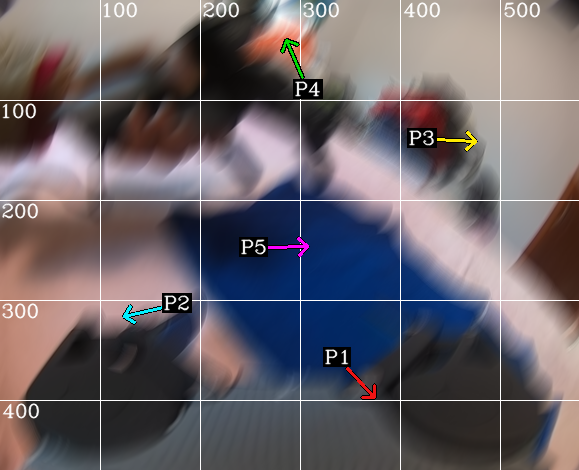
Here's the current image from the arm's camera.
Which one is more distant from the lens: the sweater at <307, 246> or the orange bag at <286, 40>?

The orange bag

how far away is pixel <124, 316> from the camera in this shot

15.2 cm

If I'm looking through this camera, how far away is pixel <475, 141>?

180.7 cm

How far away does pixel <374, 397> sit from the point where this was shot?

5.3 cm

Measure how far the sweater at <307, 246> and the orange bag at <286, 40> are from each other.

124.6 cm

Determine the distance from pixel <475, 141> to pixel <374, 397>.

256.6 cm

